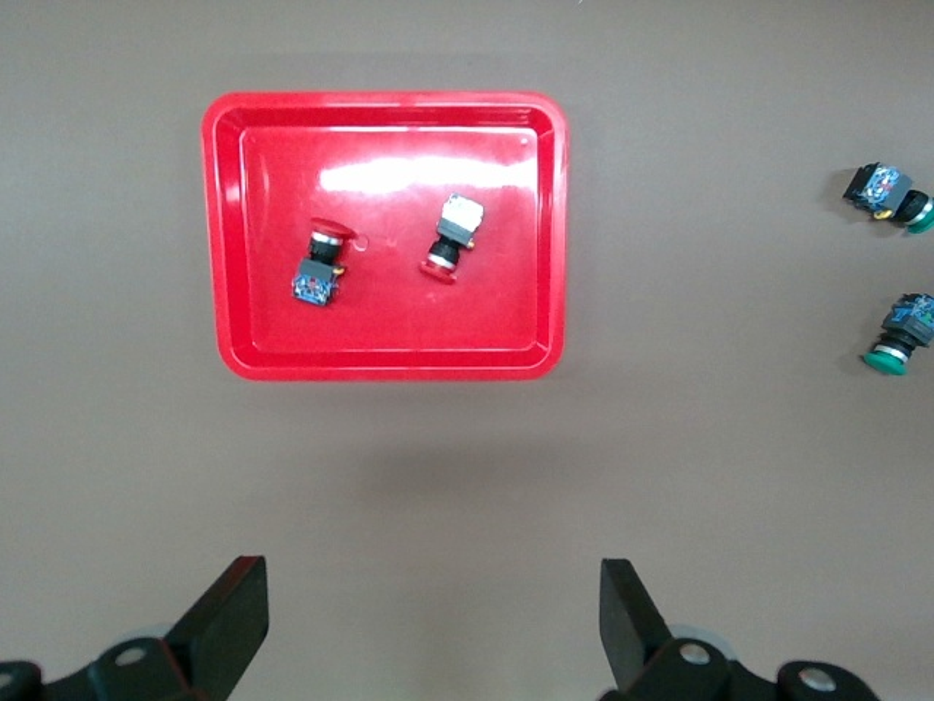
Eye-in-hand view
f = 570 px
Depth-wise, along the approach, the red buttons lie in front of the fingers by 37.1 cm.
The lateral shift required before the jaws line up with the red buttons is 13.1 cm to the left.
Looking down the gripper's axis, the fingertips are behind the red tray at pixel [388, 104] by 36.0 cm.
